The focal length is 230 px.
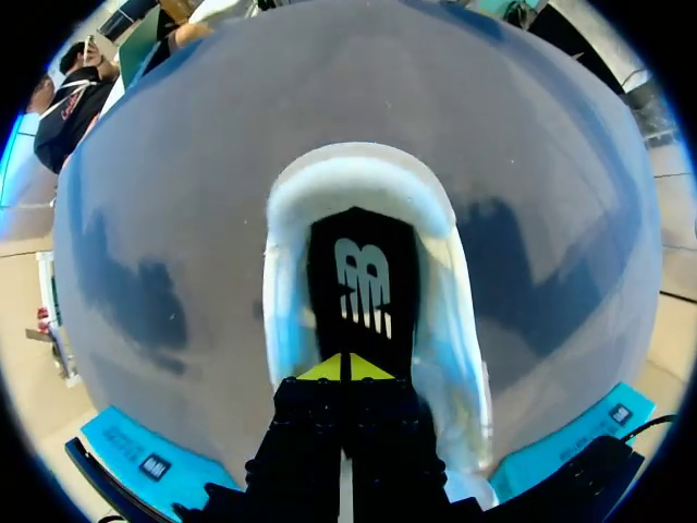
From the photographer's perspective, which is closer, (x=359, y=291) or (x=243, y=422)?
(x=359, y=291)

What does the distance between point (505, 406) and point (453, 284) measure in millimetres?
217

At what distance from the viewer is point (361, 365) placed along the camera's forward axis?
9.7 centimetres

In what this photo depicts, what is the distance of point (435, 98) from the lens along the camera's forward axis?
149 millimetres

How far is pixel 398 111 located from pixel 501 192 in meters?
0.107

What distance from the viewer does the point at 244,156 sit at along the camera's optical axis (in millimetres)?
164

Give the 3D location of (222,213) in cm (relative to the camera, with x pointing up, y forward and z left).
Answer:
(4.5, 17.0, 10.4)

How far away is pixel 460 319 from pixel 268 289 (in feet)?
0.241

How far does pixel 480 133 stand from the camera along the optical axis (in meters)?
0.148

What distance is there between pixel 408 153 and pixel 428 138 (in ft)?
0.073

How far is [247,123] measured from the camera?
16.2 cm

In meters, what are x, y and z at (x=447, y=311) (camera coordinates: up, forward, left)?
(-0.017, 0.080, -0.038)

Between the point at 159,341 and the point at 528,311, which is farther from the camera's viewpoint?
the point at 159,341

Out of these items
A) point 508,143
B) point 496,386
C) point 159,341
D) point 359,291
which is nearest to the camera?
point 359,291

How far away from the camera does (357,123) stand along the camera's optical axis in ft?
0.512

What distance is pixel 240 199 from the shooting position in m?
0.168

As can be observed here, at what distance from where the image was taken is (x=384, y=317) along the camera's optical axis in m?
0.119
